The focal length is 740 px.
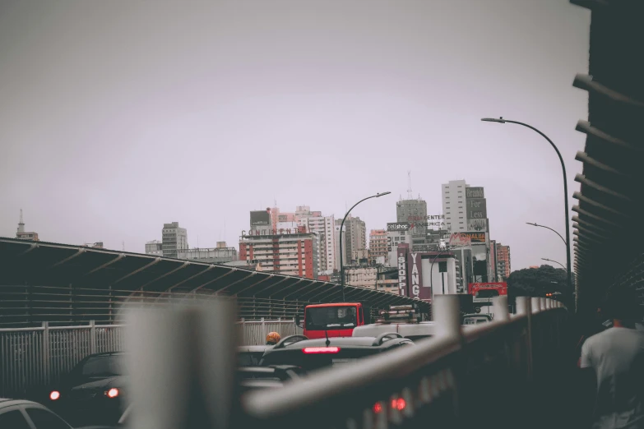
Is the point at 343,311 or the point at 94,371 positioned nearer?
the point at 94,371

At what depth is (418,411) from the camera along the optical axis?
10.7 feet

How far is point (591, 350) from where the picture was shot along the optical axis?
248 inches

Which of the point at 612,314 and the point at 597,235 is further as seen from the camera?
the point at 597,235

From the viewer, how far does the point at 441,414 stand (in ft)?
12.5

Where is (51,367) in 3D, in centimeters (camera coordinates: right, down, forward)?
(-646, 366, 1759)

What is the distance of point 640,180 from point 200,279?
1647 cm

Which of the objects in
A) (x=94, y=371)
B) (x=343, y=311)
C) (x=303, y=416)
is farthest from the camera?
(x=343, y=311)

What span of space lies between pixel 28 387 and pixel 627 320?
1401 cm

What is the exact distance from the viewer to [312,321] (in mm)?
25484

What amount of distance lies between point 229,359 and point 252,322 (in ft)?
89.5

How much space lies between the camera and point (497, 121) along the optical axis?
27.2 metres

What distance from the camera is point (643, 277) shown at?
76.0 feet

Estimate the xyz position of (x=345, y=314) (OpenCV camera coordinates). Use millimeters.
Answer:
(821, 3440, 25375)

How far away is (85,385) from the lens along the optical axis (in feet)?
42.1

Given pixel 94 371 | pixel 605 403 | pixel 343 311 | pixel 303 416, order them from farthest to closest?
pixel 343 311 → pixel 94 371 → pixel 605 403 → pixel 303 416

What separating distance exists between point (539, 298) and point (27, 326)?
1314cm

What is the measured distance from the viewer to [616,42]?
819 cm

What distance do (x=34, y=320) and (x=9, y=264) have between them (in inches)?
128

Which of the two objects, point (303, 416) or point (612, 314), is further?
point (612, 314)

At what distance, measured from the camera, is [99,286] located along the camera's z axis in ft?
67.1

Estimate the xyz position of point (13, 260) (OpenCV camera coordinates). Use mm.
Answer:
(-6930, 1044, 16562)

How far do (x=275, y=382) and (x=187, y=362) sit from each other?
477cm
